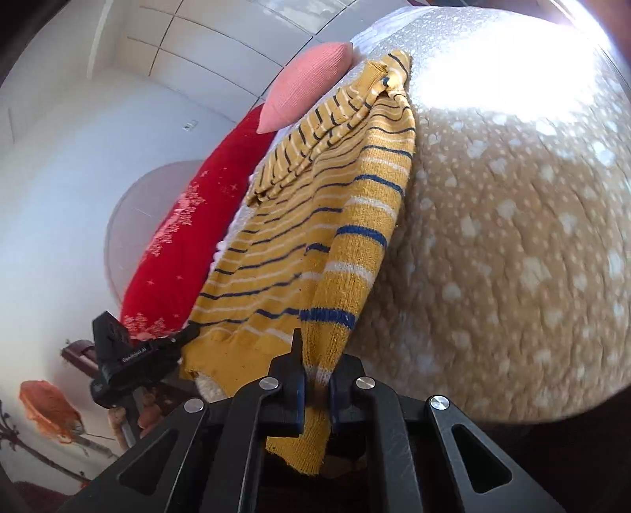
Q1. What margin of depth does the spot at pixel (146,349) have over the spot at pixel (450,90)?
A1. The spot at pixel (146,349) sits 51 millimetres further back.

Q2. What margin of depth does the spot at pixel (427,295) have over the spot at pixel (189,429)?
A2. The spot at pixel (427,295) sits 66 millimetres further back.

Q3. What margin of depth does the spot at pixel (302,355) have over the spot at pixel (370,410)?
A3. The spot at pixel (302,355) sits 32 millimetres further back.

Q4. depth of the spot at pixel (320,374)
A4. Roughly 95 millimetres.

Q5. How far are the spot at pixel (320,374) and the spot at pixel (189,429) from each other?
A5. It comes to 57 millimetres.

